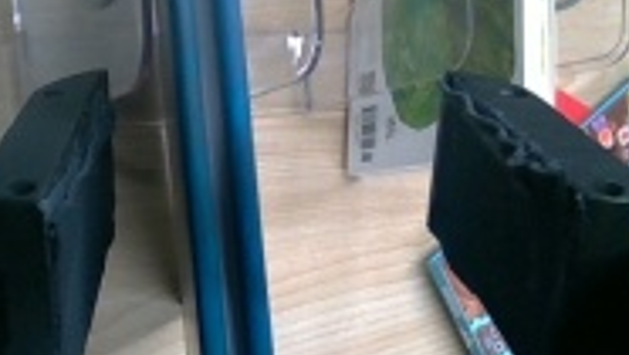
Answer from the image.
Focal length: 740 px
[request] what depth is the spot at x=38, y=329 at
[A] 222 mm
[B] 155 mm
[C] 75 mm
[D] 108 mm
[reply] [C] 75 mm
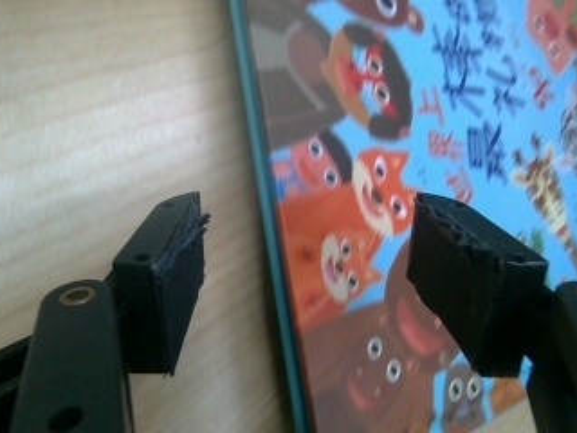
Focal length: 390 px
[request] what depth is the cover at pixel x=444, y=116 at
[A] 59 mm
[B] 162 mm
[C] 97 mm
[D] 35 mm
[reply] [B] 162 mm
